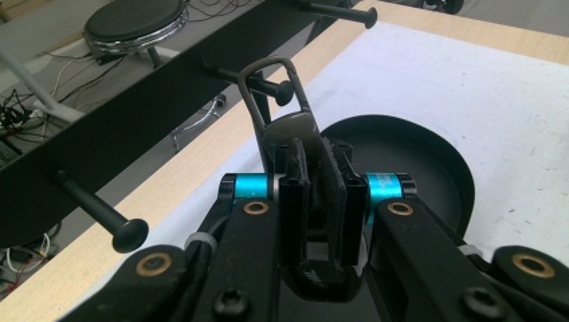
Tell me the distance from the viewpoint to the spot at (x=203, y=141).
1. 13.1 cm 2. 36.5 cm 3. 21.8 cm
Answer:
2.
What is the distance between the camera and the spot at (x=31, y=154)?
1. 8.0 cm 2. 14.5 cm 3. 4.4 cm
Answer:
1.
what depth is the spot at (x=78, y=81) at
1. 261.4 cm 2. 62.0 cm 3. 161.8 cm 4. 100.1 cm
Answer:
3.
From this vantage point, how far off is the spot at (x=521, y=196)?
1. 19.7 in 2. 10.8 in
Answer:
2.
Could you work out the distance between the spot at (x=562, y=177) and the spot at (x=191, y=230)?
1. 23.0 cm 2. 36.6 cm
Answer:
2.
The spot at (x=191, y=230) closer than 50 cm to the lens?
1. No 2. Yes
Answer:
2.
